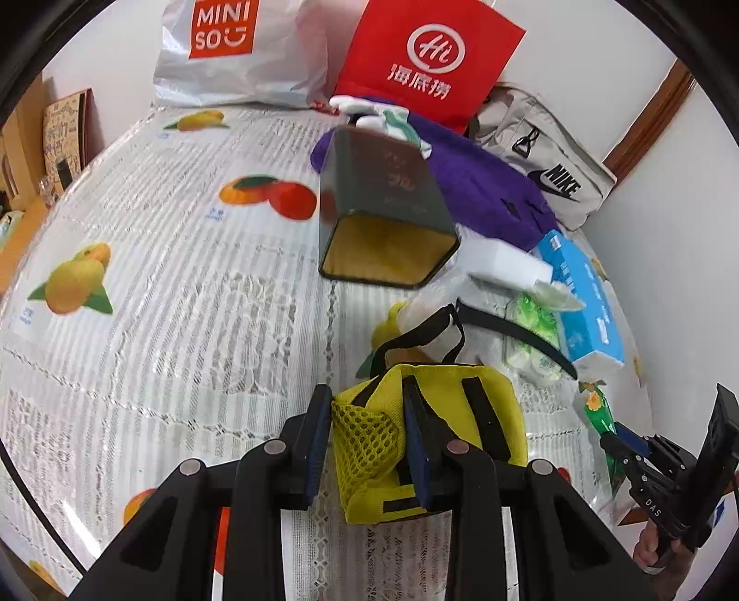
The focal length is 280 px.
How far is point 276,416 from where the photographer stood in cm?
13.7

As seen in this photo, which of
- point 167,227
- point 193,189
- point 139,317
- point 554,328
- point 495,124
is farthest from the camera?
point 495,124

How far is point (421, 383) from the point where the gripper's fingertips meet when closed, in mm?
28

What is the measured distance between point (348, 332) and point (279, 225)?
0.323ft

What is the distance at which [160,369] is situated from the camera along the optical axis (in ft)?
0.406

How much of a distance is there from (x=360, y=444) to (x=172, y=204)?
21.9 centimetres

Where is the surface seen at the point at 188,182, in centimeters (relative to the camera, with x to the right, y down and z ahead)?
(-15.3, -12.1, 19.0)

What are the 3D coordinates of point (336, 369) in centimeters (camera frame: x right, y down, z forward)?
(-1.7, 2.7, 16.1)

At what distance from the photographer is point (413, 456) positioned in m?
0.089

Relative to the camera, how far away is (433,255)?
17.8 centimetres

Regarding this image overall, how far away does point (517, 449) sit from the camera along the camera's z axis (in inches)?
4.66

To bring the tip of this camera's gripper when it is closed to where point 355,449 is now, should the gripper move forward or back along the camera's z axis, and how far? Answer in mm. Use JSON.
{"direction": "back", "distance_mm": 29}

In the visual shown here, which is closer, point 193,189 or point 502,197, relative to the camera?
point 193,189

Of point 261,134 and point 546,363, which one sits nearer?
point 546,363

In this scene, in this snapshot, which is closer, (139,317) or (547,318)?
(139,317)

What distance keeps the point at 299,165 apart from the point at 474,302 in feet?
0.687

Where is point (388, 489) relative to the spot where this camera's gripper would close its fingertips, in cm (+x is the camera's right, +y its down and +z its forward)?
(0.9, 2.9, -3.6)

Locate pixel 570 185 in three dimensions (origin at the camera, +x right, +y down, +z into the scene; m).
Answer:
(0.391, -0.259, 0.388)

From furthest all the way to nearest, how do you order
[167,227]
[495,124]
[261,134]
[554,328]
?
[495,124], [261,134], [554,328], [167,227]

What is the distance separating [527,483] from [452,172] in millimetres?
388

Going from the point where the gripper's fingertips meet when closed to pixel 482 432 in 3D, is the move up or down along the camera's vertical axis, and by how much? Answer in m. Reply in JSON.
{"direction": "down", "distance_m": 0.021}

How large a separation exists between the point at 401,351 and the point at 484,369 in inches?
2.04

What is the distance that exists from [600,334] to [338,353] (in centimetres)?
23.7

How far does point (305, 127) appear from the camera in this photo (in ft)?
0.947

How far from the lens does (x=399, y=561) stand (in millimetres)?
115

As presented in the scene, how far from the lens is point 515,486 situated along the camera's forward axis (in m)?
0.063

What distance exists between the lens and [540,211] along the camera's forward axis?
37.0 centimetres
